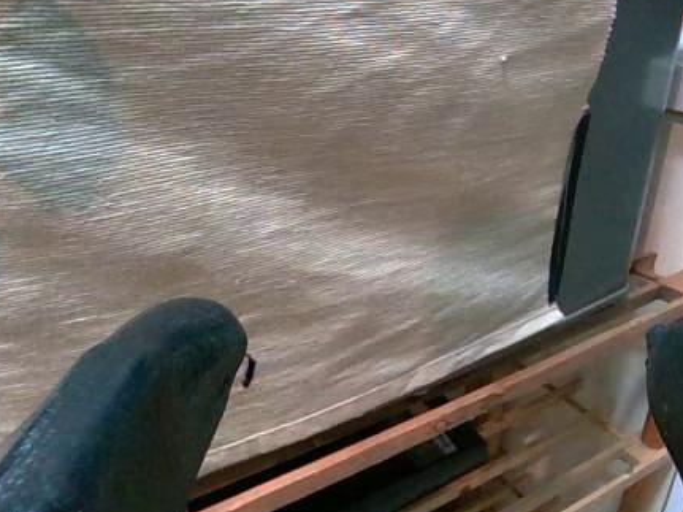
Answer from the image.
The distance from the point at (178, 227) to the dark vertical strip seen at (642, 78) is 11 inches.
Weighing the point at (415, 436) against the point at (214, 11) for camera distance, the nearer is the point at (214, 11).
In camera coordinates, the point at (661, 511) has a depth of 25 inches.
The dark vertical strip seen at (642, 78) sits 15 inches from the camera.
